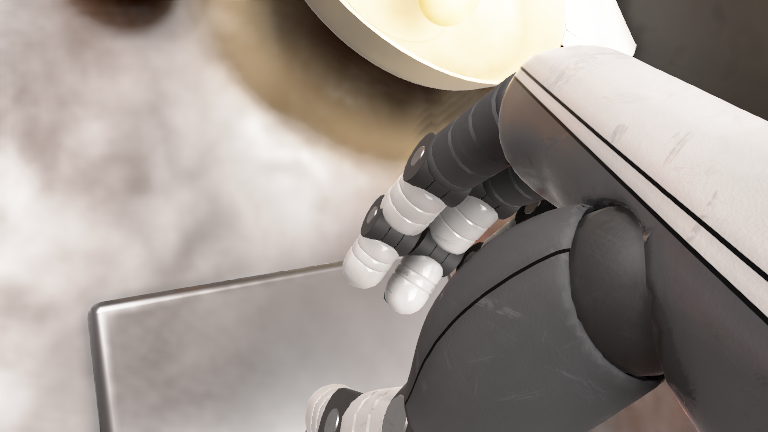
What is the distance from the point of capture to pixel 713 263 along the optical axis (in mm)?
82

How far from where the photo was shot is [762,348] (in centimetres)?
7.2

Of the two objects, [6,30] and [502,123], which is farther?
[6,30]

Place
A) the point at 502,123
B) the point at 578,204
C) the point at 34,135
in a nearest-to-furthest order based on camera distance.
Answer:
1. the point at 578,204
2. the point at 502,123
3. the point at 34,135

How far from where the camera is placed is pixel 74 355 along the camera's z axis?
357 millimetres

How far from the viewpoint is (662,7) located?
813mm

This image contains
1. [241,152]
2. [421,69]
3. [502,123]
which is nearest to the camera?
[502,123]

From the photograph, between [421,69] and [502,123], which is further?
[421,69]

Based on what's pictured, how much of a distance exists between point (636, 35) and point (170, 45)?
682mm

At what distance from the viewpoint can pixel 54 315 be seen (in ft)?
1.177

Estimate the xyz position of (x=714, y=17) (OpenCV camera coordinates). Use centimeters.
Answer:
(43.9, -26.4, 75.7)

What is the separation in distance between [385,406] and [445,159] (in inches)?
3.54

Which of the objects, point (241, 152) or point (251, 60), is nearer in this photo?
point (241, 152)

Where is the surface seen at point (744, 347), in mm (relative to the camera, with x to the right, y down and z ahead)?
(47, 17, 74)

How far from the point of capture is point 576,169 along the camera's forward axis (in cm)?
11.8

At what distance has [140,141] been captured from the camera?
427 mm

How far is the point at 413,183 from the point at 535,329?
0.125 metres

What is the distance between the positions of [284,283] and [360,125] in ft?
0.660

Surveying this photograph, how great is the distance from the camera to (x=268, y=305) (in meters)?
0.392

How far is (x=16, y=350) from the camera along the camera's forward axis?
0.342 m

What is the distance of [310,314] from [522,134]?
0.935 ft

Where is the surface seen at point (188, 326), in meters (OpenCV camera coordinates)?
(-0.127, 0.072, 0.370)

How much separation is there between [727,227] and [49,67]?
452 millimetres
